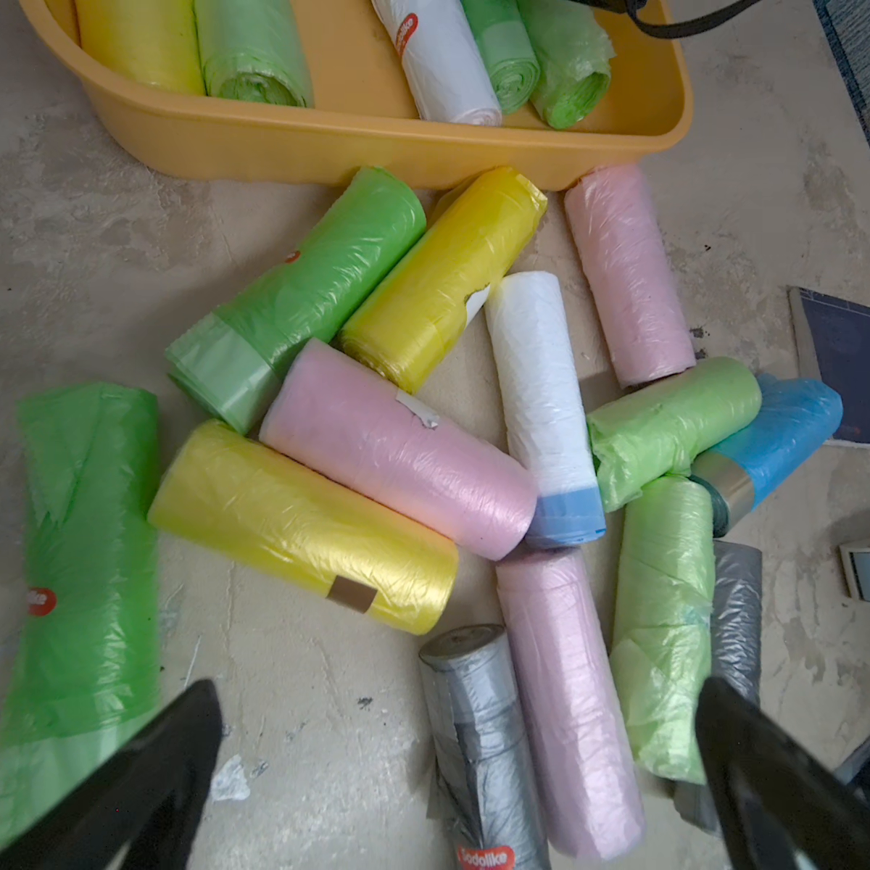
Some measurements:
### If a hook dragged the yellow roll near (x=240, y=499) horizontally until it reached the nearer side edge of the picture, would it move right or left?
left

### If the gripper is at the image centre, which way, left or right, must it move in the image to reach the yellow roll near (x=240, y=499)?
left

### For 'the gripper does not have the green roll near (x=230, y=360) on its ___ side' to be accurate in the camera view, which word goes in the blank, right or left?
right

